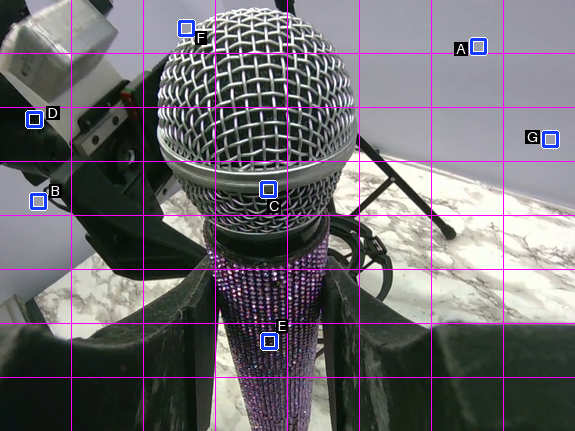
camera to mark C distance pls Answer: About 8 cm.
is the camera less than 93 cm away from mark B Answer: Yes.
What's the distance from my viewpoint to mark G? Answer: About 55 cm.
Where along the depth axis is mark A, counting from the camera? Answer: About 54 cm.
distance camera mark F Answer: About 80 cm.
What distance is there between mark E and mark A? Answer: About 60 cm.
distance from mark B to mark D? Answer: About 57 cm.
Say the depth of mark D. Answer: About 24 cm.
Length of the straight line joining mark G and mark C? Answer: About 64 cm.
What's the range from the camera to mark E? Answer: About 12 cm.
